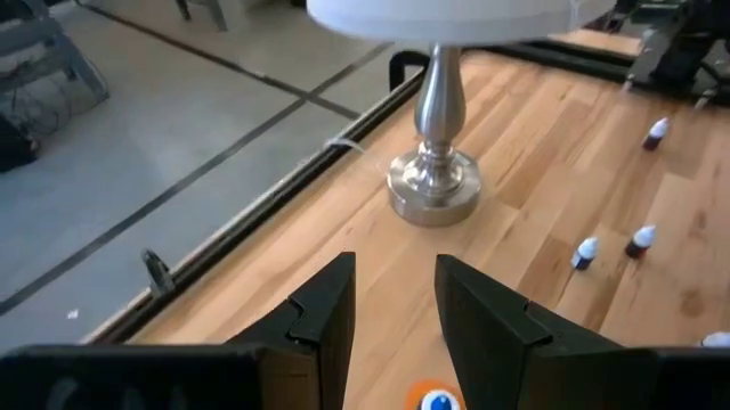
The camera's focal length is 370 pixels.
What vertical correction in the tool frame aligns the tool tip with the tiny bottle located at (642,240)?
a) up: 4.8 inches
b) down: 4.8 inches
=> b)
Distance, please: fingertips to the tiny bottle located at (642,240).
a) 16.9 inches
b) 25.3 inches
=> a)
